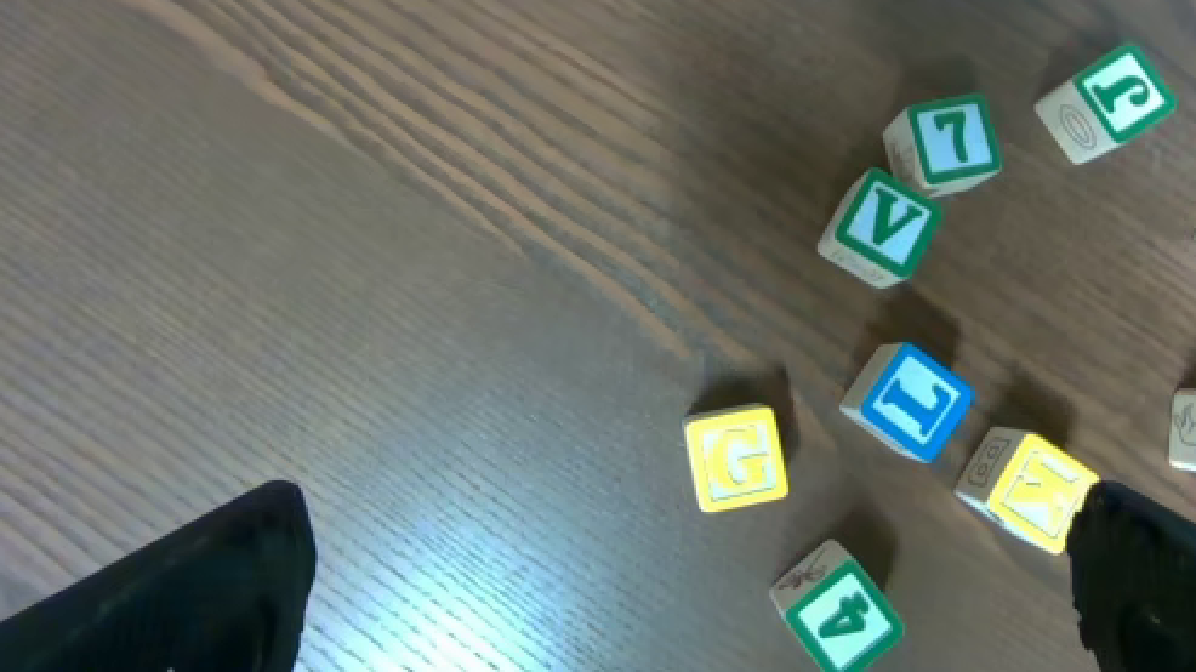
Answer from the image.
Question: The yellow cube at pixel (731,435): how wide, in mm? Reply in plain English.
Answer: To grasp the yellow cube at pixel (731,435), the gripper must open about 30 mm.

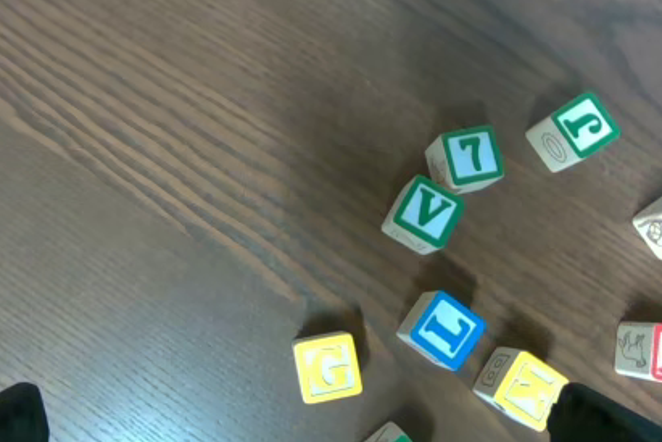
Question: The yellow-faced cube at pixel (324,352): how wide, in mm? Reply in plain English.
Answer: To grasp the yellow-faced cube at pixel (324,352), the gripper must open about 30 mm.

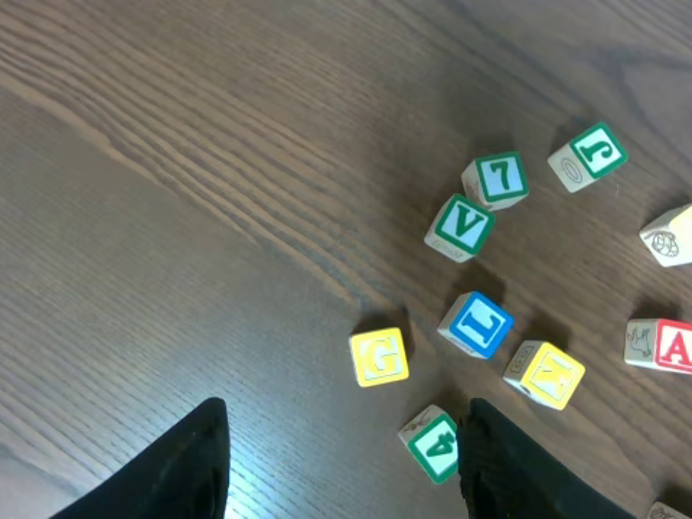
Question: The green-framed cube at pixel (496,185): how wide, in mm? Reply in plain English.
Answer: To grasp the green-framed cube at pixel (496,185), the gripper must open about 37 mm.

